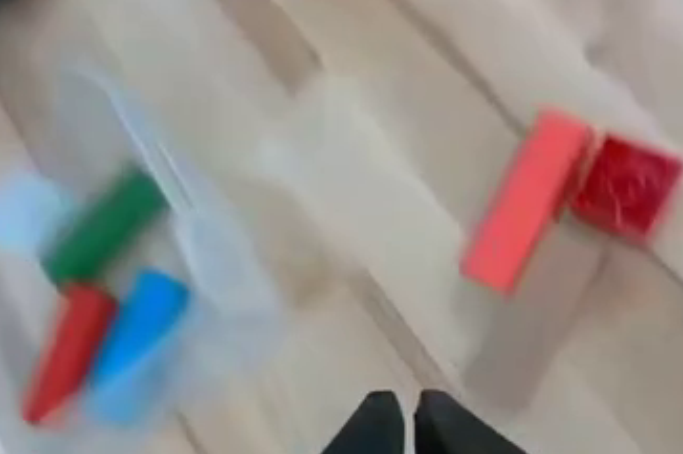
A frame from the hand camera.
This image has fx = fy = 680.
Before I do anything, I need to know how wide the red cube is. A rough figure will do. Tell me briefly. The true width of the red cube is 3 cm.
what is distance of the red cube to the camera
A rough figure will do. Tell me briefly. Measured from the camera, the red cube is 26 cm away.
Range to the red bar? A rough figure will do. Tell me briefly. The red bar has a depth from the camera of 28 cm.
